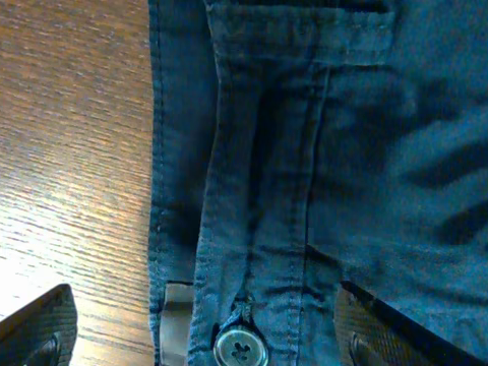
Prompt: What's nearer the fingertips, the button located at [236, 347] or the waistband located at [308, 37]?
Response: The button

